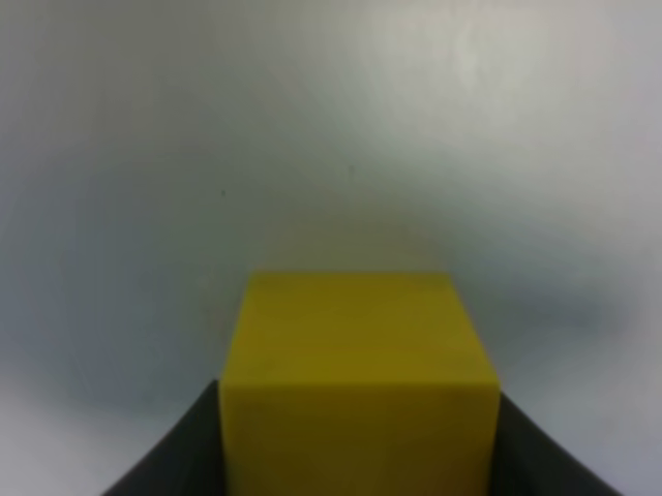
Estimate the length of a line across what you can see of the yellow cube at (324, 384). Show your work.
Physical size ≈ 4.3 cm
Endpoints: (220, 384), (499, 384)
Size in the image = 499 − 220 = 279 px
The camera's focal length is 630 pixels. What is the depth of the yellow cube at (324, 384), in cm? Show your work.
Depth = focal length × physical size / size in the image = 630 × 4.3 / 279 = 9.7 cm
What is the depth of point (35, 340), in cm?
13.6
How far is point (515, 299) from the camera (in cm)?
13.5
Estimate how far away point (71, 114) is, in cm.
11.5
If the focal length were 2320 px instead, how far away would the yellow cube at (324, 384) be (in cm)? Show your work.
Depth = focal length × physical size / size in the image = 2320 × 4.3 / 279 = 35.8 cm
